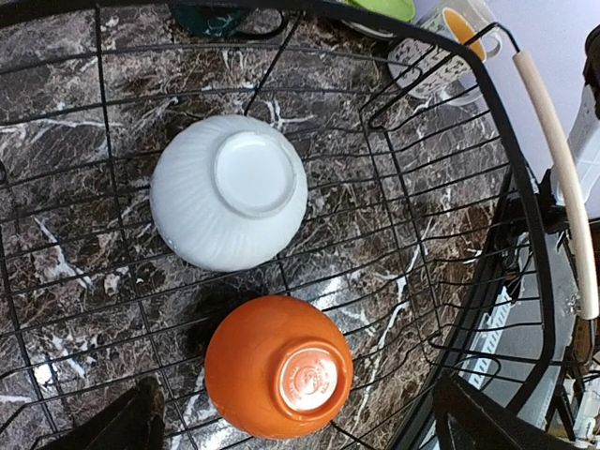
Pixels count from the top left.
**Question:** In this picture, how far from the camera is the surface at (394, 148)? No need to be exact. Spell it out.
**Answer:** Fifteen inches

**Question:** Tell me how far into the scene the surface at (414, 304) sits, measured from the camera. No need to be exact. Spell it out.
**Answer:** Fourteen inches

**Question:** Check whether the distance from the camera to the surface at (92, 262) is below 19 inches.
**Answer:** Yes

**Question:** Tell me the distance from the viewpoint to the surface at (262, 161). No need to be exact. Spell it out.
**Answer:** Seven inches

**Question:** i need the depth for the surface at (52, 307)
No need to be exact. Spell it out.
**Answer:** Eight inches

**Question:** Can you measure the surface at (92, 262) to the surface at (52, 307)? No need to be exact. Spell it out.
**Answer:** Two inches

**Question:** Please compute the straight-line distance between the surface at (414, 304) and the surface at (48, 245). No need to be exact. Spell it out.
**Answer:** Fifteen inches

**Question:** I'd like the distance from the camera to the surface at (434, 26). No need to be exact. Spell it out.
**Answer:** Twelve inches

